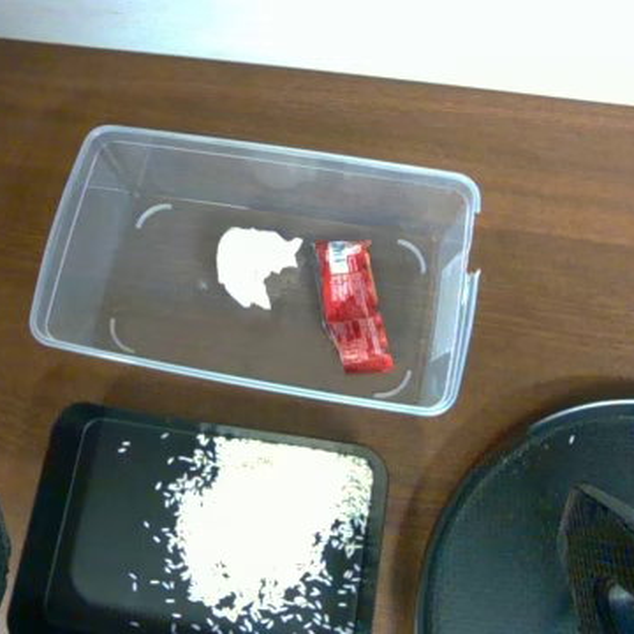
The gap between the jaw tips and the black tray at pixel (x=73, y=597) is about 17.7 inches.
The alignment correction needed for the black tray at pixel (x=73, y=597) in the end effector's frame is 6.9 inches to the left and 13.2 inches down.
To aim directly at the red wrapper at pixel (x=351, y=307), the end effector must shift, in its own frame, down.
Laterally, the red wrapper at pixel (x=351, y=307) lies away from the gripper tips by 2.1 inches to the right.
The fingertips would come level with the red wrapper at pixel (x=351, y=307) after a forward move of 15.0 inches.
